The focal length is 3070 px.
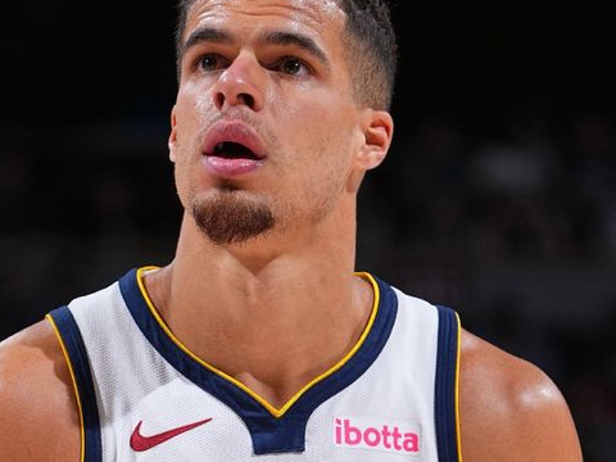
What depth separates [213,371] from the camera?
6.34 meters

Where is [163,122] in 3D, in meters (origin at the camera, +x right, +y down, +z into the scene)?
(-1.41, -1.06, 29.84)

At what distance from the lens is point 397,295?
692 cm

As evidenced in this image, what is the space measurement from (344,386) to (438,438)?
253 millimetres

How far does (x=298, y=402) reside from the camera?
20.6 ft

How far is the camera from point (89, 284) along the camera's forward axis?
2255cm

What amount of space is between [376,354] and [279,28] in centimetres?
75

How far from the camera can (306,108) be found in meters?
6.27

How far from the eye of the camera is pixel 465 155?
2575 centimetres

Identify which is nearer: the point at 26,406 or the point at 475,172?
the point at 26,406

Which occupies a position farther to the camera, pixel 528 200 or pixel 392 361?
pixel 528 200

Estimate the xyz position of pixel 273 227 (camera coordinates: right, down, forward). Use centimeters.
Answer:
(-7, -1, 618)

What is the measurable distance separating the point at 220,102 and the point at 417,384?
77 cm

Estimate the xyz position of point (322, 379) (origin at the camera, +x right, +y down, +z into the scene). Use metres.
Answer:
(0.03, 0.31, 6.42)

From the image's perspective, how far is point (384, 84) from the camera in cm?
689

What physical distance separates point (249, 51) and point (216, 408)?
731 mm

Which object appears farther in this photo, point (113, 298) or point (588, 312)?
point (588, 312)

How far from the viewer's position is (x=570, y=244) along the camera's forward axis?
77.5 ft

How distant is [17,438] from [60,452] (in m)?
0.10

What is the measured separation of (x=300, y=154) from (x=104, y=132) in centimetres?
2151

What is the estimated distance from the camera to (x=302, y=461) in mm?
6134
